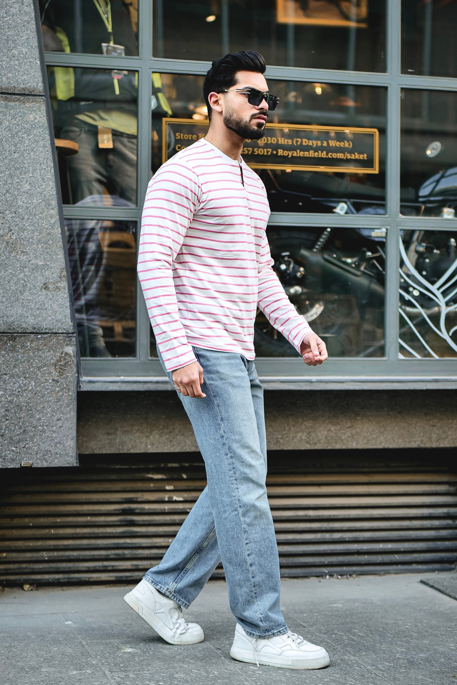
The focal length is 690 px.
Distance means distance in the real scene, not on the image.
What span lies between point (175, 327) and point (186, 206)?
1.57ft

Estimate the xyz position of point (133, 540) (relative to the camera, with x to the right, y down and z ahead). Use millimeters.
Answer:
(-534, 1110, 3854)

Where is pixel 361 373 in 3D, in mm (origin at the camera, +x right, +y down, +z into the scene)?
(798, 184, 4141)

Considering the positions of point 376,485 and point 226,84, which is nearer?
point 226,84

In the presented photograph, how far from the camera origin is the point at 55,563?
3773 millimetres

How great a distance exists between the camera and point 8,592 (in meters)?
3.70

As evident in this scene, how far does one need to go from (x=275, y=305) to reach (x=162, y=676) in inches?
61.5

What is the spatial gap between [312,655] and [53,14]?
3.59 m

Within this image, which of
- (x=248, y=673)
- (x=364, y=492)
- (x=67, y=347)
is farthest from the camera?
(x=364, y=492)

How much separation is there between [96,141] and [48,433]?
1.73m

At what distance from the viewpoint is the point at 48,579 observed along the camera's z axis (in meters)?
3.76

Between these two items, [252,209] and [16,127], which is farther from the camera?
[16,127]

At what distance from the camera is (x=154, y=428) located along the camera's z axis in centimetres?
379

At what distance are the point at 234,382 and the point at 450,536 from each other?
87.7 inches

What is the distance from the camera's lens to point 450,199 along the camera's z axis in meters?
4.35

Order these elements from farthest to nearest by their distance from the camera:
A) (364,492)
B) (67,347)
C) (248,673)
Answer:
(364,492) → (67,347) → (248,673)

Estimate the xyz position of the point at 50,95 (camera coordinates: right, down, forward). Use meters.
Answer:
(-1.01, -1.40, 3.92)

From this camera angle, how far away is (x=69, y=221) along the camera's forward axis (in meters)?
3.92

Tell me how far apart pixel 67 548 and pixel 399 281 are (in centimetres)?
250

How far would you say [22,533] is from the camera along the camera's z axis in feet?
12.3

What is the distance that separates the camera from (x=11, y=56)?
3.41 meters

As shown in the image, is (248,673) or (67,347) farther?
(67,347)

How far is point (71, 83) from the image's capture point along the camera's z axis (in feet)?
12.9
